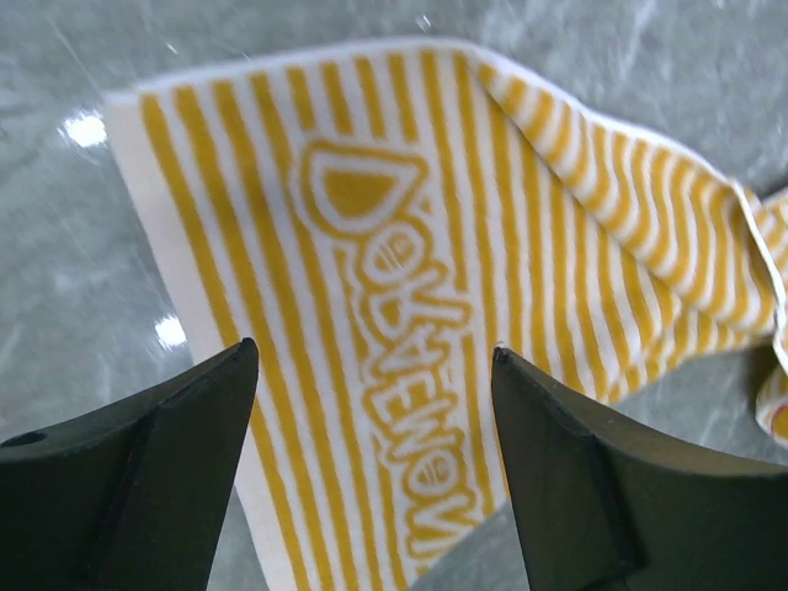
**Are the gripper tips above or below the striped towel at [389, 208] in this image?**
below

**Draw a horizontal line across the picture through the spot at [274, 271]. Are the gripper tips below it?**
yes

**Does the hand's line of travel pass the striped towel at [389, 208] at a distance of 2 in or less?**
yes

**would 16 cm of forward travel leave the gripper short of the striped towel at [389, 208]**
no

